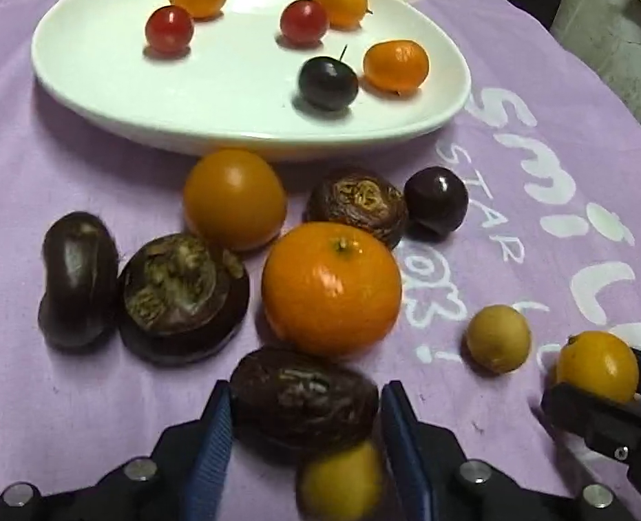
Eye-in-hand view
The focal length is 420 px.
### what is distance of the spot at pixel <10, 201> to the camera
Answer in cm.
14.5 cm

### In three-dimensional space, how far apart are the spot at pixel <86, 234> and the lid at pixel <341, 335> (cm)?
not in view

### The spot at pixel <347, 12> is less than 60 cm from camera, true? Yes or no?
yes

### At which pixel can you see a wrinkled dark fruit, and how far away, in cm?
<303, 398>, 9.9 cm

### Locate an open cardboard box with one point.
not in view

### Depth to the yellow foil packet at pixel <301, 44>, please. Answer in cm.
not in view

